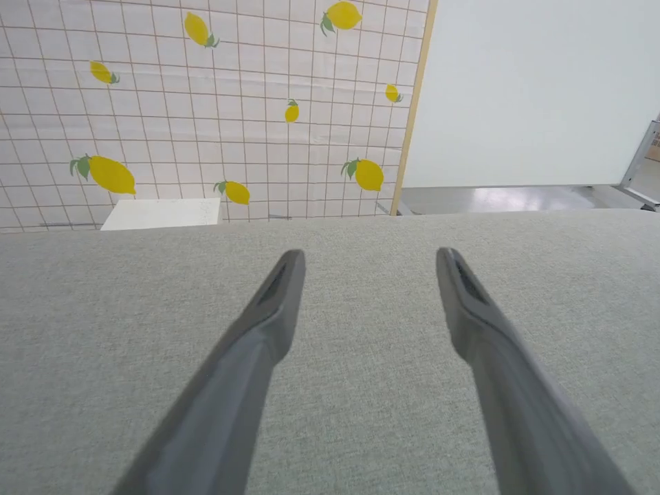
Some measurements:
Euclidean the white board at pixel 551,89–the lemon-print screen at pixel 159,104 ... 1165 millimeters
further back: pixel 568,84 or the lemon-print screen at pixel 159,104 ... pixel 568,84
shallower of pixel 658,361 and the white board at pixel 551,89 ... pixel 658,361
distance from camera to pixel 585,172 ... 1280 millimeters
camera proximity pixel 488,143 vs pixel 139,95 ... pixel 139,95
